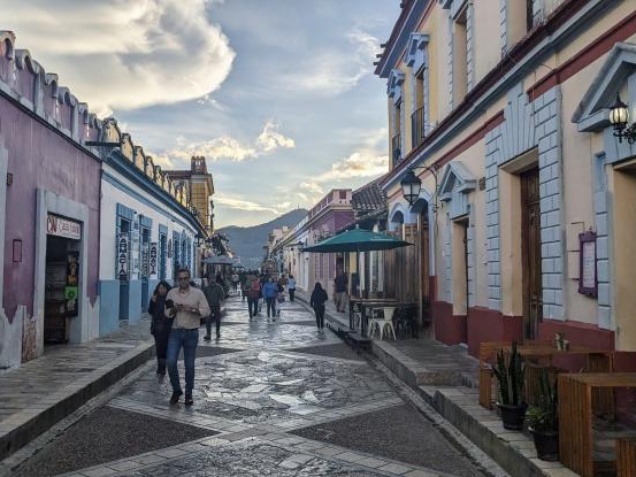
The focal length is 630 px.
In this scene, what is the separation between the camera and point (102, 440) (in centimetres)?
583

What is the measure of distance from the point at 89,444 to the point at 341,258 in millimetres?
23939

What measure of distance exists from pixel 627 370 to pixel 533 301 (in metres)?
3.00

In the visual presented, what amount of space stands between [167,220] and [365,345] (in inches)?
477

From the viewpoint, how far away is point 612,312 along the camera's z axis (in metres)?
6.12

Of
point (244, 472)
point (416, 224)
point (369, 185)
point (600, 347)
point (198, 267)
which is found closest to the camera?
point (244, 472)

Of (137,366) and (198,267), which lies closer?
(137,366)

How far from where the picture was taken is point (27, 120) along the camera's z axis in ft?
30.3

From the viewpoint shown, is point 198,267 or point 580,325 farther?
point 198,267

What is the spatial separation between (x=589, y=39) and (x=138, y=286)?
13381 mm

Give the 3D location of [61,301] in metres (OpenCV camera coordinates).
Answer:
(-4.77, 1.18, 11.67)

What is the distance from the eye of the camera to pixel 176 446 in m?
5.57

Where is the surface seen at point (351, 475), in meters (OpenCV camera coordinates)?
(0.25, 1.79, 4.81)

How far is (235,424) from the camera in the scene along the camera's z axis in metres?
6.36

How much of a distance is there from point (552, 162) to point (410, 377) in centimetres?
337

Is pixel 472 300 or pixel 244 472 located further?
pixel 472 300

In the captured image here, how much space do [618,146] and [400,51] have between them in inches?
441

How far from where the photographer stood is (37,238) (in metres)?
9.86

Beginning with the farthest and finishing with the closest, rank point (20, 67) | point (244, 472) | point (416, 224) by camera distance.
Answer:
1. point (416, 224)
2. point (20, 67)
3. point (244, 472)

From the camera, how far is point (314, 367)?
10.3m

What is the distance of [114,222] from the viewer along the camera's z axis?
14.5 meters

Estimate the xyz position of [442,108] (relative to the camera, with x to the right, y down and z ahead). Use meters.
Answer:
(2.47, -2.59, 12.72)

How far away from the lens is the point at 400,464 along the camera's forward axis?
16.9ft
